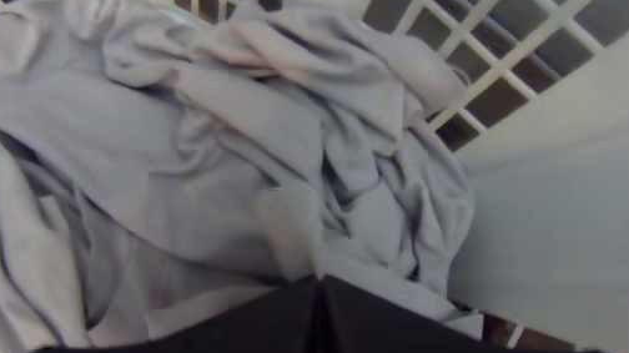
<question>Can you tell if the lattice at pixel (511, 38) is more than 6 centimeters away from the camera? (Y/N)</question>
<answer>Y</answer>
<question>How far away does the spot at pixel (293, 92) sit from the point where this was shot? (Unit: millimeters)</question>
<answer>Roughly 198 millimeters</answer>
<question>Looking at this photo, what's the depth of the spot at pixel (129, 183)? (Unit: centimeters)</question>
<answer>Roughly 18.5 centimeters</answer>
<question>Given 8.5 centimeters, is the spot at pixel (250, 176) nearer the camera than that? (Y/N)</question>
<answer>N</answer>
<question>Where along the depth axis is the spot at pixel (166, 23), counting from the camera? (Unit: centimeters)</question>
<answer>Roughly 23.6 centimeters</answer>
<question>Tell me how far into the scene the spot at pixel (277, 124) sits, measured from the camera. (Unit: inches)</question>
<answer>Roughly 7.6 inches</answer>
